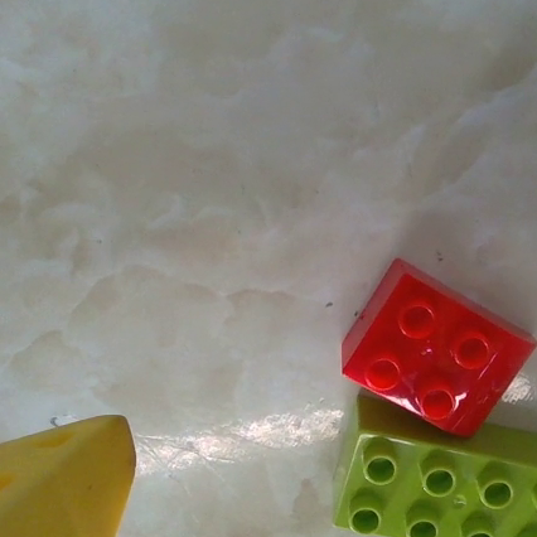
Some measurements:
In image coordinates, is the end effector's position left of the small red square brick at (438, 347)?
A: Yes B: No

A

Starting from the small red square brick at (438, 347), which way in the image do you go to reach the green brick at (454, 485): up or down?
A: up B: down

B

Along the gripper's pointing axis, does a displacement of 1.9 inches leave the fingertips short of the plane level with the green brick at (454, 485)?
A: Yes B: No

B

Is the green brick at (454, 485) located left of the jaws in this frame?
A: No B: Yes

A

